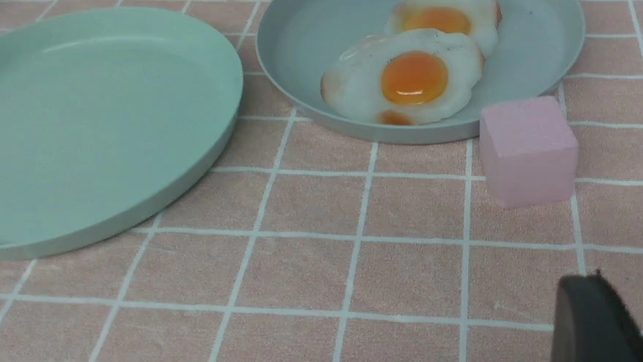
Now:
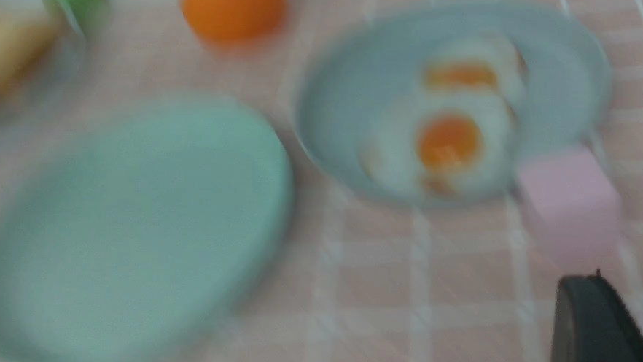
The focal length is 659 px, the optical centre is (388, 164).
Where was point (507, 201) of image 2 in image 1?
[464, 140]
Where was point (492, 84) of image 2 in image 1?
[467, 31]
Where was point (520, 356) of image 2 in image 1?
[456, 291]
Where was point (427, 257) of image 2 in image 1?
[376, 188]
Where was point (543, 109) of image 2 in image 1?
[512, 59]
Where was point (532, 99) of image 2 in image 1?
[503, 49]
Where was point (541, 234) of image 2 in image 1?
[494, 175]
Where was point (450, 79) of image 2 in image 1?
[422, 19]
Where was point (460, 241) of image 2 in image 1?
[412, 176]
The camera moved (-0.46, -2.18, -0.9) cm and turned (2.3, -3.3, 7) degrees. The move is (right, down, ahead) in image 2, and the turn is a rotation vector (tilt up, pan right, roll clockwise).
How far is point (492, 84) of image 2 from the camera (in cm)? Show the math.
Match in image 1: (467, 31)
Lens distortion: small
Corrected for the turn = (467, 31) rotated by (-2.3, 3.3, -7) degrees = (490, 46)
Disparity in y = 46 - 84 = -38 px
Pixels from centre = 46 - 164 = -118 px
Depth = (focal length * move down - pixels from centre * move ahead) / disparity = (659 * (-2.18) - (-118) * (-0.9)) / (-38) = (-1436.62 - 106.2) / (-38) = -1542.82 / (-38) = 40.6 cm
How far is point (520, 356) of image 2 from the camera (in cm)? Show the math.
Match in image 1: (456, 291)
Lens distortion: small
Corrected for the turn = (456, 291) rotated by (-2.3, 3.3, -7) degrees = (512, 308)
Disparity in y = 308 - 356 = -48 px
Pixels from centre = 308 - 164 = 144 px
Depth = (focal length * move down - pixels from centre * move ahead) / disparity = (659 * (-2.18) - 144 * (-0.9)) / (-48) = (-1436.62 - (-129.6)) / (-48) = -1307.02 / (-48) = 27.2 cm
